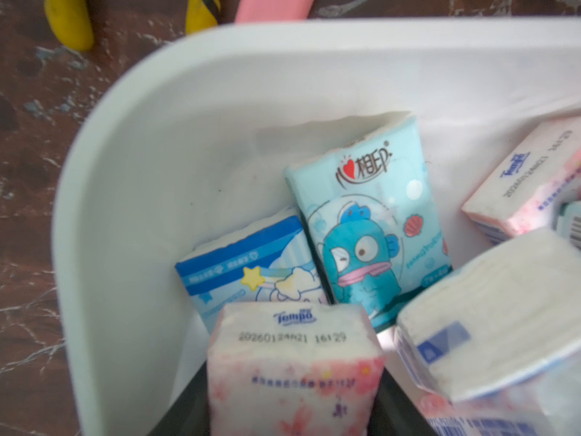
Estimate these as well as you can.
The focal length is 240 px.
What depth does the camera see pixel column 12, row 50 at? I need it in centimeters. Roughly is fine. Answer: That's 10 cm.
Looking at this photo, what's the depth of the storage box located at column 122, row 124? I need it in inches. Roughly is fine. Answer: 2 in.
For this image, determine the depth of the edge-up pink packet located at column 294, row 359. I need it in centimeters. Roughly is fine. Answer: Close to 6 cm.
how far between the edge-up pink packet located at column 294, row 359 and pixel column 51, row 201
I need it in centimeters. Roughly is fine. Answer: About 13 cm, straight-line.
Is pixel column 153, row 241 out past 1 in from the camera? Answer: Yes.
